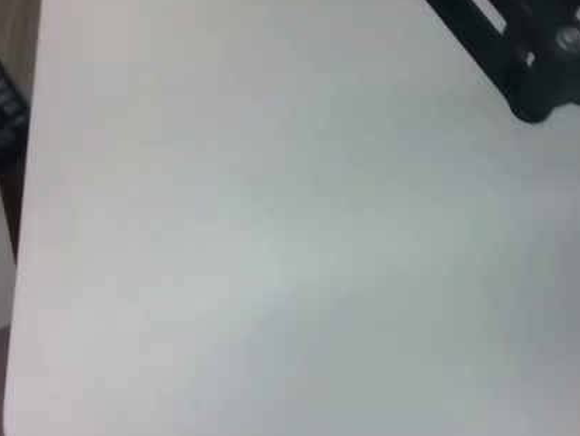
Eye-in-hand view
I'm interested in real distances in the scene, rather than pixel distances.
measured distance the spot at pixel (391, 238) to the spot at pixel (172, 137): 11 cm.
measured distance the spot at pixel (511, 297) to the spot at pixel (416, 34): 14 cm.
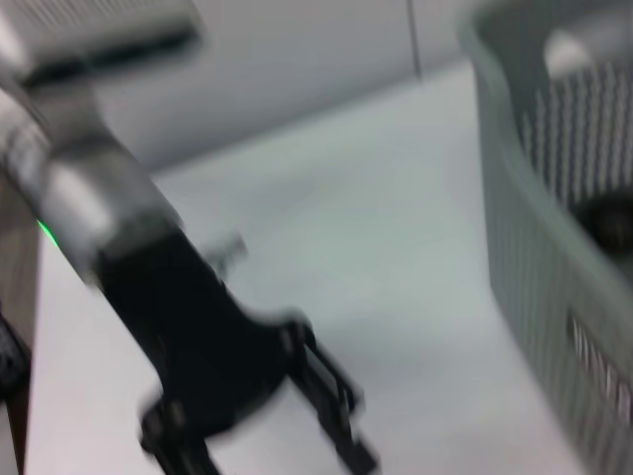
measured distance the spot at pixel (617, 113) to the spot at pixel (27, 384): 71 cm.
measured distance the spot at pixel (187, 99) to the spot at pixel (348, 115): 17 cm.
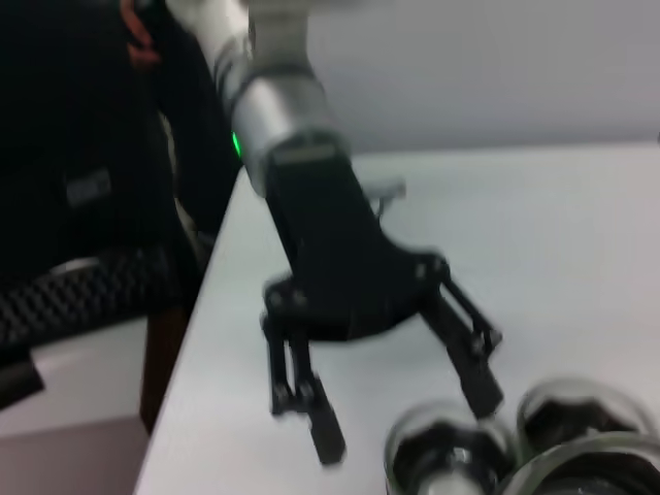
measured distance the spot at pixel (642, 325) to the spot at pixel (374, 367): 20 cm.
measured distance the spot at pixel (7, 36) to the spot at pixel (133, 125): 15 cm.
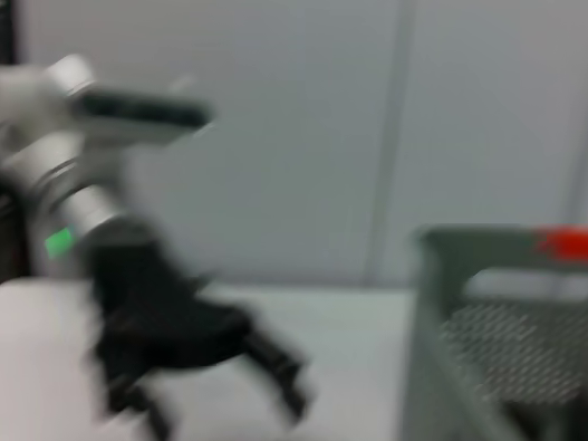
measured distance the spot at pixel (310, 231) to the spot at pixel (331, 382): 20 cm.
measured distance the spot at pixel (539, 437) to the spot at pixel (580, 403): 5 cm.
